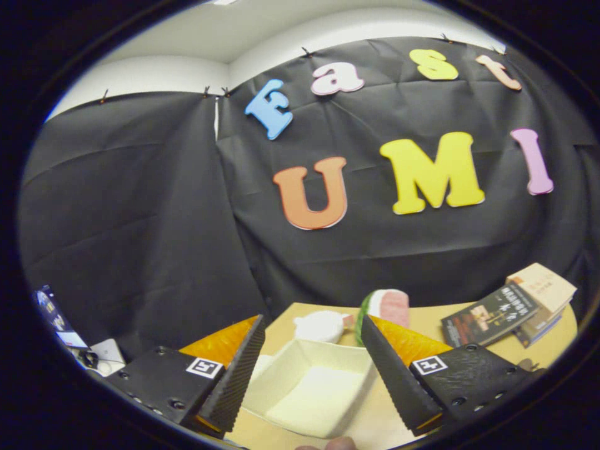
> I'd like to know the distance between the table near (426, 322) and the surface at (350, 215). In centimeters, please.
54.1 centimeters
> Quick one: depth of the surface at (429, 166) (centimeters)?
58.0 centimeters
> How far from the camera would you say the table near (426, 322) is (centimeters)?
48.3 centimeters
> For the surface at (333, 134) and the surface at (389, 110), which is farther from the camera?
the surface at (333, 134)
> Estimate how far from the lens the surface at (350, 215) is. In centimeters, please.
76.8 centimeters
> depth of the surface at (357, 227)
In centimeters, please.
76.1 centimeters
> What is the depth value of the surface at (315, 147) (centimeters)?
80.0 centimeters
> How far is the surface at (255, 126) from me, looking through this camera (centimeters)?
93.1 centimeters
